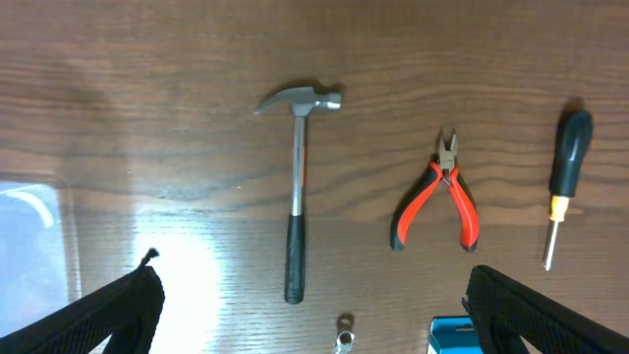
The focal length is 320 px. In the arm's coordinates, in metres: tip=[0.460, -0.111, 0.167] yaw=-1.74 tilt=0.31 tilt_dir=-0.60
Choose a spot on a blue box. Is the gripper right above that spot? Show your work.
Blue box: pixel (452, 337)
Spot straight below the gripper: (285, 186)
Gap right in the picture ≈ 0.158 m
Gap up in the picture ≈ -0.151 m
Picture right, in the arm's axes = (cos(yaw), sin(yaw)) = (cos(-1.74), sin(-1.74)) = (-0.168, -0.986)
Picture up, in the arm's axes = (-sin(yaw), cos(yaw)) = (0.986, -0.168)
Move = gap right · picture right + gap up · picture up = 0.158 · (-0.168, -0.986) + (-0.151) · (0.986, -0.168) = (-0.175, -0.130) m
Goal = tip + move = (0.460, -0.111) + (-0.175, -0.130) = (0.285, -0.241) m
Distance to move = √((-0.175)² + (-0.130)²) = 0.218 m
Lined up (within 0.02 m)? 0.218 ≥ 0.02, so no
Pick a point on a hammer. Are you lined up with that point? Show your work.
Hammer: pixel (297, 198)
Spot straight below the gripper: (285, 186)
Gap right in the picture ≈ 0.010 m
Gap up in the picture ≈ -0.009 m
Picture right, in the arm's axes = (cos(yaw), sin(yaw)) = (cos(-1.74), sin(-1.74)) = (-0.168, -0.986)
Picture up, in the arm's axes = (-sin(yaw), cos(yaw)) = (0.986, -0.168)
Move = gap right · picture right + gap up · picture up = 0.010 · (-0.168, -0.986) + (-0.009) · (0.986, -0.168) = (-0.011, -0.008) m
Goal = tip + move = (0.460, -0.111) + (-0.011, -0.008) = (0.449, -0.119) m
Distance to move = √((-0.011)² + (-0.008)²) = 0.014 m
Lined up (within 0.02 m)? 0.014 < 0.02, so yes
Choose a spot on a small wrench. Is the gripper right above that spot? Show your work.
Small wrench: pixel (343, 338)
Spot straight below the gripper: (285, 186)
Gap right in the picture ≈ 0.054 m
Gap up in the picture ≈ -0.149 m
Picture right, in the arm's axes = (cos(yaw), sin(yaw)) = (cos(-1.74), sin(-1.74)) = (-0.168, -0.986)
Picture up, in the arm's axes = (-sin(yaw), cos(yaw)) = (0.986, -0.168)
Move = gap right · picture right + gap up · picture up = 0.054 · (-0.168, -0.986) + (-0.149) · (0.986, -0.168) = (-0.156, -0.028) m
Goal = tip + move = (0.460, -0.111) + (-0.156, -0.028) = (0.304, -0.139) m
Distance to move = √((-0.156)² + (-0.028)²) = 0.158 m
Lined up (within 0.02 m)? 0.158 ≥ 0.02, so no
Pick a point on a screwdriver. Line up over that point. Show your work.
Screwdriver: pixel (565, 177)
Spot straight below the gripper: (285, 186)
Gap right in the picture ≈ 0.246 m
Gap up in the picture ≈ 0.005 m
Picture right, in the arm's axes = (cos(yaw), sin(yaw)) = (cos(-1.74), sin(-1.74)) = (-0.168, -0.986)
Picture up, in the arm's axes = (-sin(yaw), cos(yaw)) = (0.986, -0.168)
Move = gap right · picture right + gap up · picture up = 0.246 · (-0.168, -0.986) + 0.005 · (0.986, -0.168) = (-0.036, -0.243) m
Goal = tip + move = (0.460, -0.111) + (-0.036, -0.243) = (0.424, -0.354) m
Distance to move = √((-0.036)² + (-0.243)²) = 0.246 m
Lined up already (within 0.02 m)? 0.246 ≥ 0.02, so no
